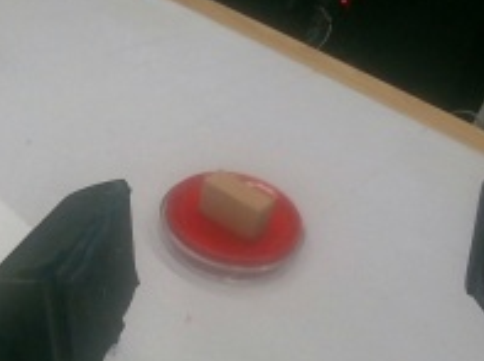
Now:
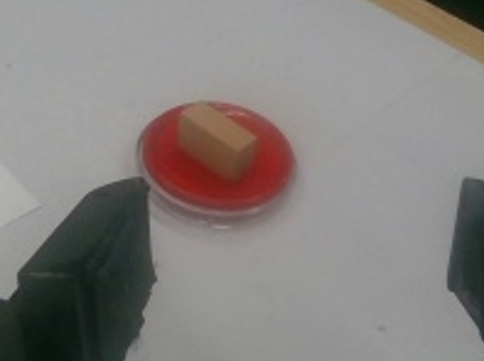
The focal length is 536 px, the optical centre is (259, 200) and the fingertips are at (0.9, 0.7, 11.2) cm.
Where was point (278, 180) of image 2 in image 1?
[291, 240]
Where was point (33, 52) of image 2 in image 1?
[51, 130]
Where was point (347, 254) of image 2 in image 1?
[358, 304]
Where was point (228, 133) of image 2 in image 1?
[248, 196]
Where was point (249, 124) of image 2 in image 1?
[263, 189]
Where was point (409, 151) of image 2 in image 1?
[399, 212]
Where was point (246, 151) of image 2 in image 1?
[266, 211]
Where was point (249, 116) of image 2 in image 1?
[259, 184]
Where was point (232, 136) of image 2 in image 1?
[252, 198]
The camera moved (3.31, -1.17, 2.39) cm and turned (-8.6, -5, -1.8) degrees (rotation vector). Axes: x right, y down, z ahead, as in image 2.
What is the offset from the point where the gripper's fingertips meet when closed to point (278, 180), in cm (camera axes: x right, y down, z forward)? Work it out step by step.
Same point in image 1: (291, 240)
Lens distortion: small
Without the rotation = (291, 240) rotated by (8.6, 5, 1.8) degrees = (338, 161)
Parallax in x = 338 - 278 = 60 px
Pixels from centre = 338 - 259 = 79 px
Depth = (focal length * move right - pixels from centre * move ahead) / parallax = (536 * 3.31 - 79 * 2.39) / 60 = (1774.16 - 188.81) / 60 = 1585.35 / 60 = 26.4 cm
Right of the camera = (x - centre x) * depth / focal length = (278 - 259) * 26.4 / 536 = 0.9 cm
Down from the camera = (y - centre y) * depth / focal length = (180 - 200) * 26.4 / 536 = -1.0 cm
From the fingertips = (right, down, depth) - fingertips = (0.9, -1.0, 26.4) - (0.9, 0.7, 11.2) = (0.0, -1.7, 15.2) cm
Between the fingers? no
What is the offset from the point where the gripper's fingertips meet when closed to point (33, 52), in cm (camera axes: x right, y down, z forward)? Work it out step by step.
Same point in image 1: (51, 130)
Lens distortion: small
Without the rotation = (51, 130) rotated by (8.6, 5, 1.8) degrees = (101, 43)
Parallax in x = 101 - 33 = 68 px
Pixels from centre = 101 - 259 = -158 px
Depth = (focal length * move right - pixels from centre * move ahead) / parallax = (536 * 3.31 - (-158) * 2.39) / 68 = (1774.16 - (-377.62)) / 68 = 2151.78 / 68 = 31.6 cm
Right of the camera = (x - centre x) * depth / focal length = (33 - 259) * 31.6 / 536 = -13.3 cm
Down from the camera = (y - centre y) * depth / focal length = (52 - 200) * 31.6 / 536 = -8.7 cm
From the fingertips = (right, down, depth) - fingertips = (-13.3, -8.7, 31.6) - (0.9, 0.7, 11.2) = (-14.2, -9.4, 20.4) cm
Between the fingers? no
